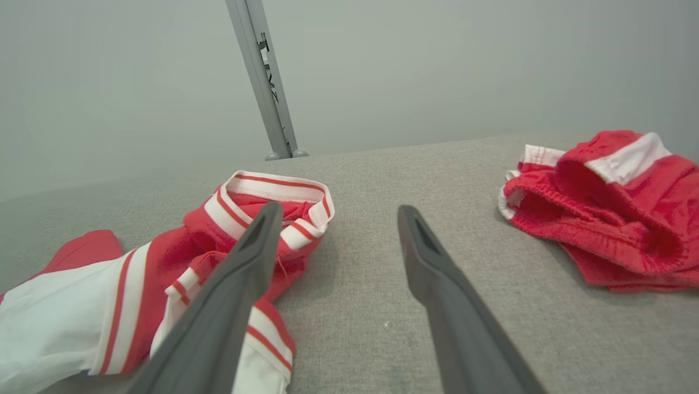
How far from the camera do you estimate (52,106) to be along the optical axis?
644mm

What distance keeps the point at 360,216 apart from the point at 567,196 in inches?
6.54

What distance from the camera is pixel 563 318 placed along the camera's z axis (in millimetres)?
174

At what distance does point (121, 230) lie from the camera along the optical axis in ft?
0.995

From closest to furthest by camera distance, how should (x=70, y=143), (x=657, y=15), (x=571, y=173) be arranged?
(x=571, y=173)
(x=657, y=15)
(x=70, y=143)

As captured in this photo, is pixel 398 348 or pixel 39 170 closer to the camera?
pixel 398 348

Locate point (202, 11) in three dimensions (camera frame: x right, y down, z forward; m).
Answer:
(-0.280, -0.353, 0.536)

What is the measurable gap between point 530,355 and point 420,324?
2.40 inches

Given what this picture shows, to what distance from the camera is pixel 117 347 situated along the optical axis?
15.7 cm

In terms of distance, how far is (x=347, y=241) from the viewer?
0.805ft

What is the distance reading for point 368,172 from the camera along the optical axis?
13.42 inches

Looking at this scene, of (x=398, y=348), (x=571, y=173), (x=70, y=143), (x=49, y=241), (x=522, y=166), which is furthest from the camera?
(x=70, y=143)

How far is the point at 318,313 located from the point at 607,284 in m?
0.184

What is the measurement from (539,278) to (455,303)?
0.167m

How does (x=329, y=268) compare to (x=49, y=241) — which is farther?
(x=49, y=241)

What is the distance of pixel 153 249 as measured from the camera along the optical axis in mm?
179

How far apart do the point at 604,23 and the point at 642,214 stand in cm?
55.8

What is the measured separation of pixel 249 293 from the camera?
0.251 feet

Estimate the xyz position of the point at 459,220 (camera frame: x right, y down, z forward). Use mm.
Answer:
(94, 20, 252)

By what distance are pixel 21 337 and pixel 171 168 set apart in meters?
0.680

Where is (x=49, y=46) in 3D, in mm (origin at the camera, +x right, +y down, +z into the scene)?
(-639, -319, 568)

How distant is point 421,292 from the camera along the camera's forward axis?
8.3 cm
